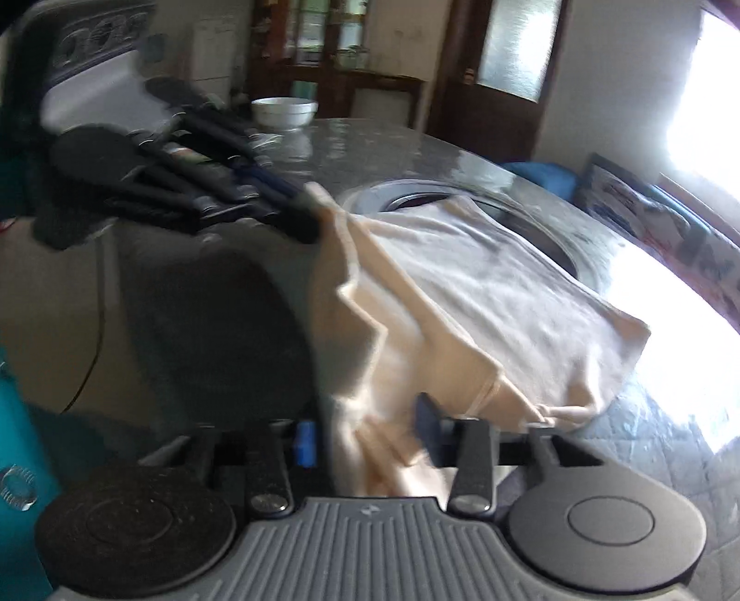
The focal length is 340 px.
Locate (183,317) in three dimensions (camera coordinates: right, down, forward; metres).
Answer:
(-0.126, -0.002, 0.208)

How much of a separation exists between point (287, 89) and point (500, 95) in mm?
2549

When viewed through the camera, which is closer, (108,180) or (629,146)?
(108,180)

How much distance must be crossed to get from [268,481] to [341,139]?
0.654 m

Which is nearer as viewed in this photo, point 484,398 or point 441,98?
point 484,398

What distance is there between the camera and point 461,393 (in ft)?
0.529

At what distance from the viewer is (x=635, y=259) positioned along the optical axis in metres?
0.431

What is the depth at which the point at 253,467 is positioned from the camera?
68 mm

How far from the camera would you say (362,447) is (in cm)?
14.4

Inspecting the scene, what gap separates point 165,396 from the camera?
0.535 feet

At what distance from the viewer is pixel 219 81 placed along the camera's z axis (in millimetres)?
2987

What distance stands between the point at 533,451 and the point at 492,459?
1.3cm

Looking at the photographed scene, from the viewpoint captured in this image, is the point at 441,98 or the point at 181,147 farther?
the point at 441,98

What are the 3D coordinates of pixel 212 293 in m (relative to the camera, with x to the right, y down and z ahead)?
(-0.114, -0.019, 0.228)

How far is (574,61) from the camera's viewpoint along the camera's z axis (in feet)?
4.172

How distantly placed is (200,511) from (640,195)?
6.325 feet

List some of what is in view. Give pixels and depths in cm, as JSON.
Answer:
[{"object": "white bowl", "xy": [284, 110], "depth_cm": 57.2}, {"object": "garment", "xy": [486, 287], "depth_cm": 27.9}]

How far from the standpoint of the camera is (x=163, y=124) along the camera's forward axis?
5.50 inches
